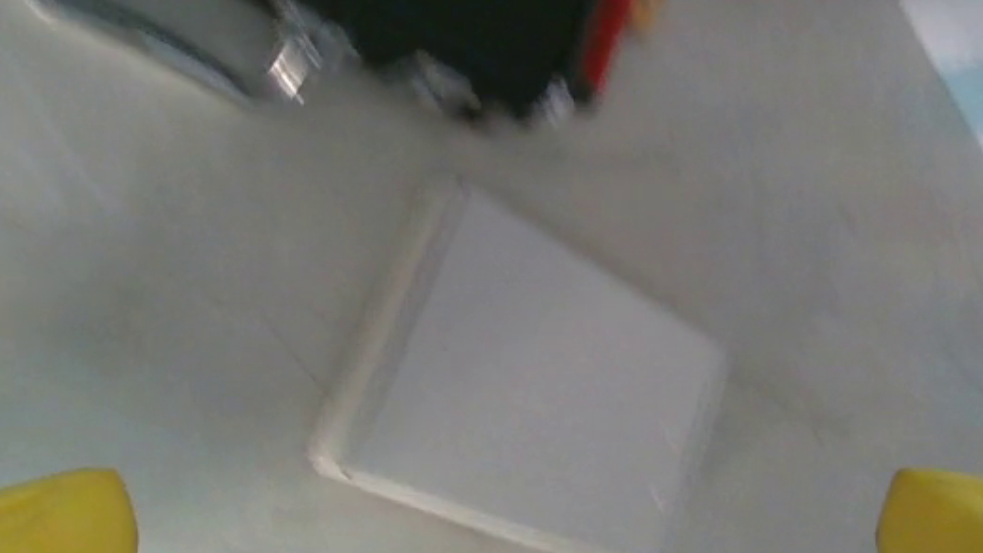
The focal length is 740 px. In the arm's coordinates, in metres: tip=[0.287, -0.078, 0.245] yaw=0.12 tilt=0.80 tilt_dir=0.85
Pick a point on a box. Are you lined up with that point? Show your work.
Box: pixel (531, 406)
Going straight down, the gripper lands at: (131, 351)
Offset right in the image ~ 0.169 m
Offset up in the image ~ -0.036 m
Image right, in the arm's axes = (cos(yaw), sin(yaw)) = (cos(0.12), sin(0.12)) = (0.993, 0.120)
Image up, in the arm's axes = (-sin(yaw), cos(yaw)) = (-0.120, 0.993)
Move = offset right * image right + offset up * image up = 0.169 * (0.993, 0.120) + (-0.036) * (-0.120, 0.993) = (0.172, -0.015) m
Goal = tip + move = (0.287, -0.078) + (0.172, -0.015) = (0.459, -0.093) m
Distance to move = sqrt(0.172**2 + (-0.015)**2) = 0.173 m
Lined up (within 0.02 m)? 0.173 >= 0.02, so no
